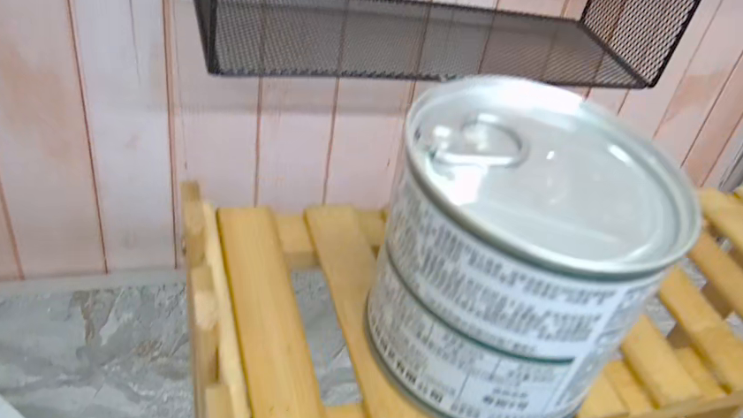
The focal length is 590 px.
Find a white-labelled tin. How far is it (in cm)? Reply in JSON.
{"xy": [543, 215], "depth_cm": 13.0}
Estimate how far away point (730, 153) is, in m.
0.74
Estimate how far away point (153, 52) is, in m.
0.46
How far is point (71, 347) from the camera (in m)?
0.48
